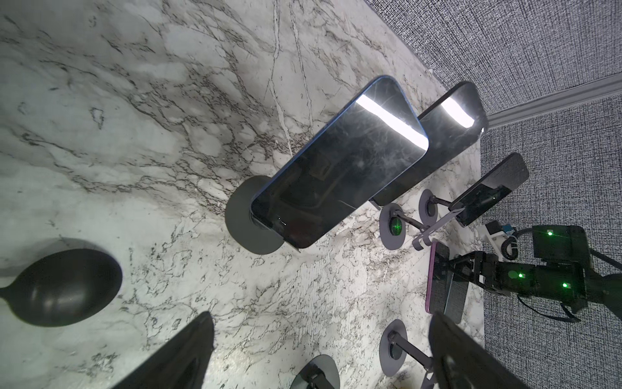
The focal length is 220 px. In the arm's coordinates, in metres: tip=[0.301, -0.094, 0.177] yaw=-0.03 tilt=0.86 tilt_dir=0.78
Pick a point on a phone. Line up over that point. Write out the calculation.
Phone: pixel (372, 141)
Where the gripper would land: (219, 267)
Gap right in the picture ≈ 0.065 m
Gap up in the picture ≈ 0.097 m
Picture right, in the arm's axes = (cos(yaw), sin(yaw)) = (cos(-0.03), sin(-0.03)) = (1.000, -0.030)
Picture up, in the arm's axes = (-sin(yaw), cos(yaw)) = (0.030, 1.000)
Move = gap right × picture right + gap up × picture up = 0.065 × (1.000, -0.030) + 0.097 × (0.030, 1.000) = (0.068, 0.095) m
New position = tip + move = (0.301, -0.094) + (0.068, 0.095) = (0.369, 0.001) m
Length of the move = √(0.068² + 0.095²) = 0.117 m
Lined up to begin with (within 0.02 m)? 0.117 ≥ 0.02, so no
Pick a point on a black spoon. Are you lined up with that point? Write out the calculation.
Black spoon: pixel (70, 284)
Where the gripper would land: (219, 267)
Gap right in the picture ≈ -0.099 m
Gap up in the picture ≈ 0.004 m
Picture right, in the arm's axes = (cos(yaw), sin(yaw)) = (cos(-0.03), sin(-0.03)) = (1.000, -0.030)
Picture up, in the arm's axes = (-sin(yaw), cos(yaw)) = (0.030, 1.000)
Move = gap right × picture right + gap up × picture up = -0.099 × (1.000, -0.030) + 0.004 × (0.030, 1.000) = (-0.099, 0.007) m
New position = tip + move = (0.301, -0.094) + (-0.099, 0.007) = (0.202, -0.087) m
Length of the move = √((-0.099)² + 0.007²) = 0.099 m
Lined up (within 0.02 m)? 0.099 ≥ 0.02, so no
